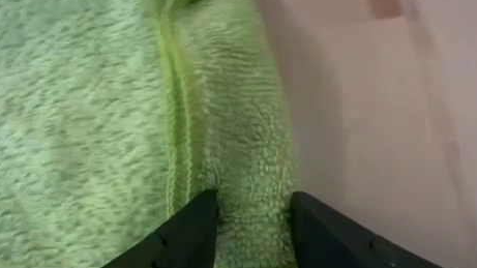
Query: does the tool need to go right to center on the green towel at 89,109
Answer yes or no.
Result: no
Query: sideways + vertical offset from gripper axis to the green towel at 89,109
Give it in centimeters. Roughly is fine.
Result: left by 6 centimeters, up by 3 centimeters
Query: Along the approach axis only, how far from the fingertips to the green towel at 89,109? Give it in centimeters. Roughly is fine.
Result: around 3 centimeters
